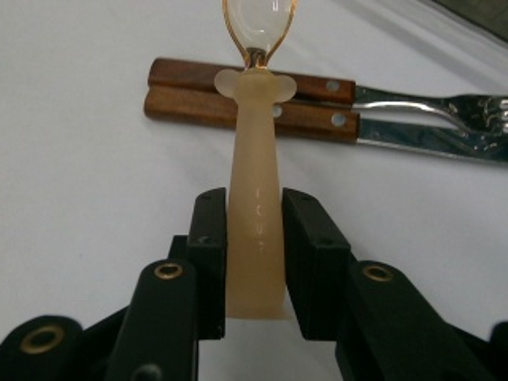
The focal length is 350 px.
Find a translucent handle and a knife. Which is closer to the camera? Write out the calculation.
Translucent handle: at (254, 273), depth: about 7.7 cm
Knife: at (184, 99), depth: about 16.1 cm
Depths: 7.7 < 16.1
Closer to the camera: translucent handle
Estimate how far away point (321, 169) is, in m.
0.15
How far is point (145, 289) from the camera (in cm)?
6.2
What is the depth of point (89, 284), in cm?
14.0
